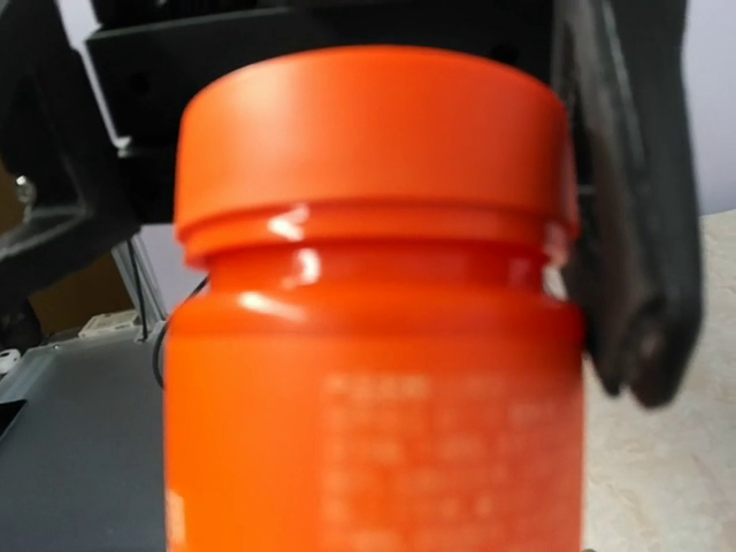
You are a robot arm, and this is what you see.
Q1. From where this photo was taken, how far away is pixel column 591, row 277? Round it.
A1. I'd say 7 cm.

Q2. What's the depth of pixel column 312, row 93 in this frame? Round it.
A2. That's 5 cm.

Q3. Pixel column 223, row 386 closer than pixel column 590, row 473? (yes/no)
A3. Yes.

